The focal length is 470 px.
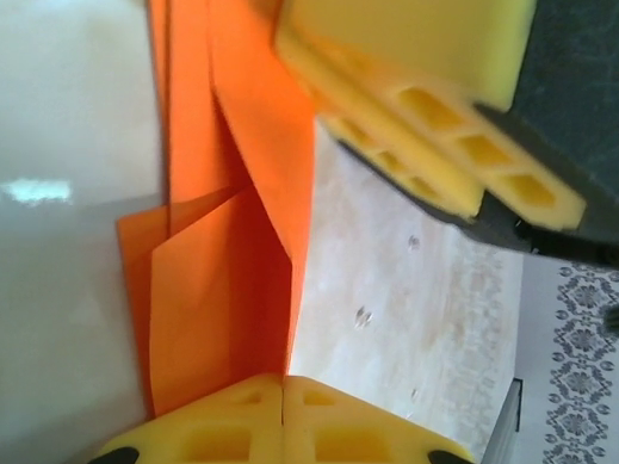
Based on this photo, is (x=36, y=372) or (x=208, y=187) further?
(x=208, y=187)

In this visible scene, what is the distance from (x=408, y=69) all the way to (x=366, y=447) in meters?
0.057

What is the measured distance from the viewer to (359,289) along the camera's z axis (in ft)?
0.492

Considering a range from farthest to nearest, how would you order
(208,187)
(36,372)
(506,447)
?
(506,447)
(208,187)
(36,372)

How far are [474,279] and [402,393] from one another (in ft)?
0.457

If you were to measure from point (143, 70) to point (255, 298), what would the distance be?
47 millimetres

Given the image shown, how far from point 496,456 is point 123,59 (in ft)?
1.840

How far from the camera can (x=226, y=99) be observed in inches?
3.19

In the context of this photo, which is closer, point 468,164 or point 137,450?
point 137,450

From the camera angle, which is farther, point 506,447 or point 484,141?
point 506,447

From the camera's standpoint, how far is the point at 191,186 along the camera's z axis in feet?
0.257

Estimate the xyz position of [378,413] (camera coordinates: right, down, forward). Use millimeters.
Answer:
(11, 29, 76)

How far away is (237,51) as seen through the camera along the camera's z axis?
0.271ft

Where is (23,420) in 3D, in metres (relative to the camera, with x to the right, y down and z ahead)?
(-0.037, 0.024, 0.058)

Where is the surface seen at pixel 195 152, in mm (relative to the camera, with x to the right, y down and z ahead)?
(-19, -13, 78)

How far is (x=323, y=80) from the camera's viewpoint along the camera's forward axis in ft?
0.294

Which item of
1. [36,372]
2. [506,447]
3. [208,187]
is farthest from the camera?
[506,447]

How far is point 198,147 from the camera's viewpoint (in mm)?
79

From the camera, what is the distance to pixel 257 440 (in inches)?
2.63

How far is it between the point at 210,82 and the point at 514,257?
0.475 m

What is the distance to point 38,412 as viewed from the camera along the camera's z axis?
60mm

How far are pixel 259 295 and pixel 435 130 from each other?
46 millimetres

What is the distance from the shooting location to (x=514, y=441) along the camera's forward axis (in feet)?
2.217
